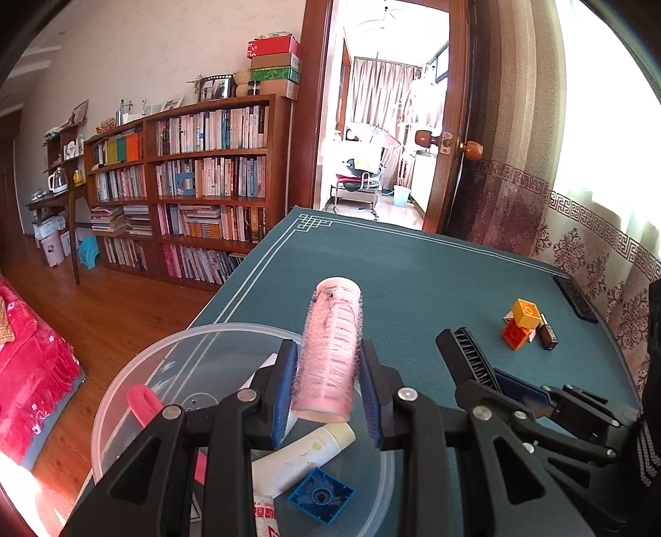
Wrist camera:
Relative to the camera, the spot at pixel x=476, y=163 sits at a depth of 27.4 inches.
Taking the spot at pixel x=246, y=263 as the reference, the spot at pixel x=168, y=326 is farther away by 30.9 inches.
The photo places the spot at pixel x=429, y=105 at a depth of 70.5 inches.
